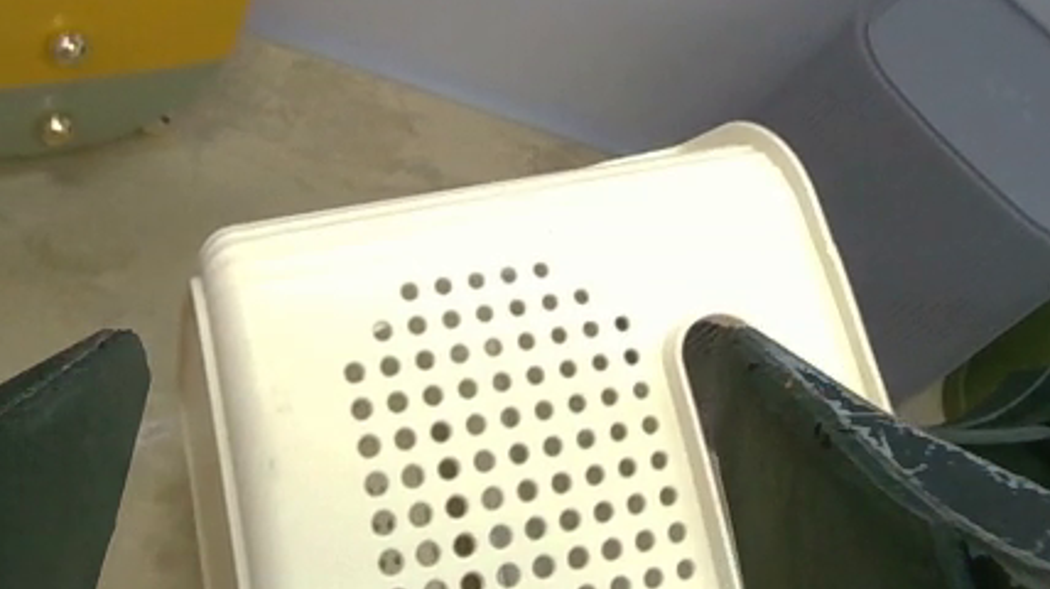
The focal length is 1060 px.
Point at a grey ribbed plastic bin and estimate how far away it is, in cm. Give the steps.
Location: (972, 148)
Endpoints: (843, 32), (1044, 298)
Size in pixels = sqrt((1044 - 843)**2 + (298 - 32)**2) = 333 px
Actual size ~ 19.2 cm
Distance = focal length * actual size / size in pixels = 1060 * 19.2 / 333 = 61.1 cm
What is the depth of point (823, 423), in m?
0.10
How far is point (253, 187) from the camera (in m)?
0.76
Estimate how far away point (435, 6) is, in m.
0.83
